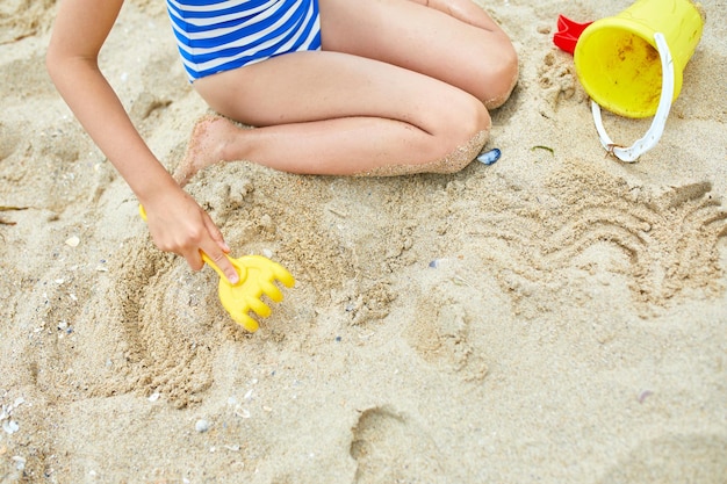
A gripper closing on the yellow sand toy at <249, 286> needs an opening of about 7.5 centimetres.
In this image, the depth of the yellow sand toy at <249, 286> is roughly 108.3 centimetres.
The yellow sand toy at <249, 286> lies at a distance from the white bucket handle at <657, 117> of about 49.2 centimetres.
